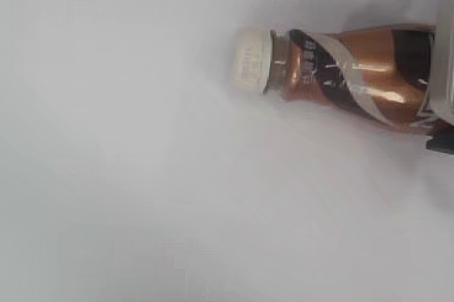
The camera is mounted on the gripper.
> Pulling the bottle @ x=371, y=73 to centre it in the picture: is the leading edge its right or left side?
Left
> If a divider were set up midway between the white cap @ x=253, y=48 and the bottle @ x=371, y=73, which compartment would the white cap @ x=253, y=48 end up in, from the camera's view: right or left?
Left
